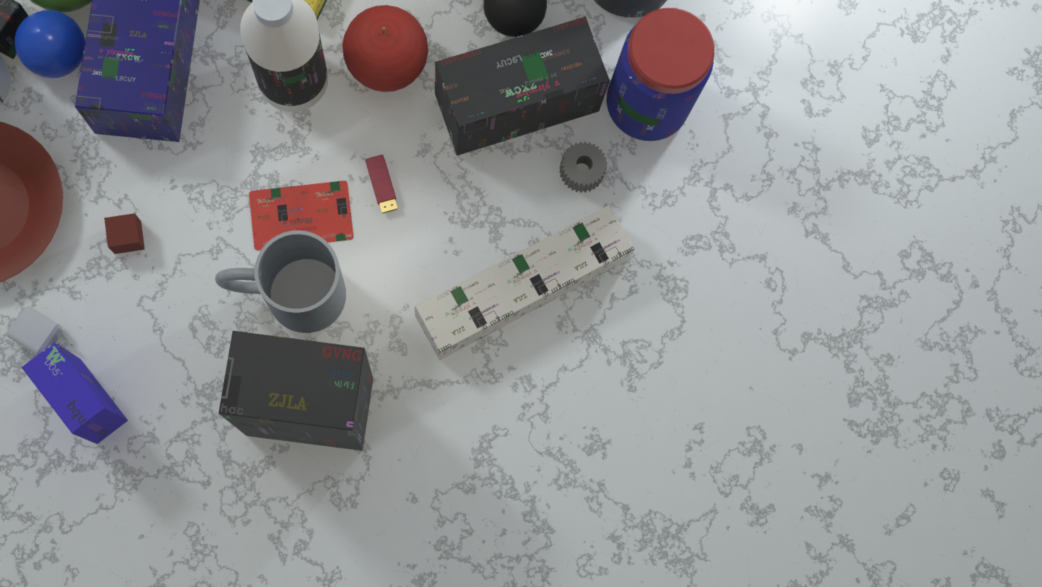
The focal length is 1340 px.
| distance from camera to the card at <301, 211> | 1167 millimetres |
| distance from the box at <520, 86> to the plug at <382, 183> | 150 millimetres |
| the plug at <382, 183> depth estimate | 1167 millimetres |
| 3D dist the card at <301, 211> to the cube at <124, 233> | 149 millimetres |
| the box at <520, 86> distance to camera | 1124 millimetres |
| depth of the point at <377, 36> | 1134 millimetres |
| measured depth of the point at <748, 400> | 1158 millimetres |
